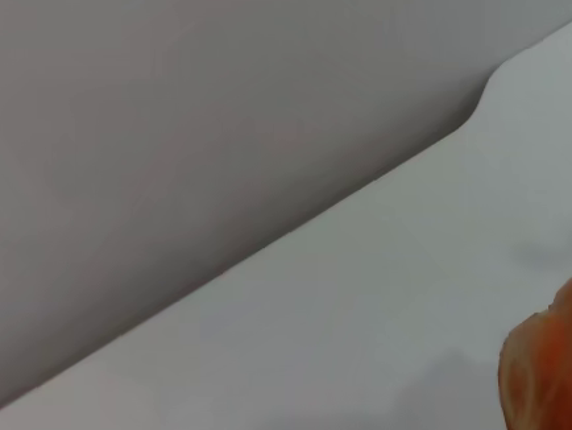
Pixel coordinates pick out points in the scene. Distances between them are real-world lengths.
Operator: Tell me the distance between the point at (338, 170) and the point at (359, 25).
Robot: approximately 9.6 centimetres
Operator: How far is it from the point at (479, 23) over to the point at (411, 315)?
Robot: approximately 17.3 centimetres
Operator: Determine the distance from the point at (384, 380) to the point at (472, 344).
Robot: approximately 4.4 centimetres
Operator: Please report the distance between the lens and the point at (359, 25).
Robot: approximately 39.4 centimetres
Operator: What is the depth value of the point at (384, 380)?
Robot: approximately 37.2 centimetres
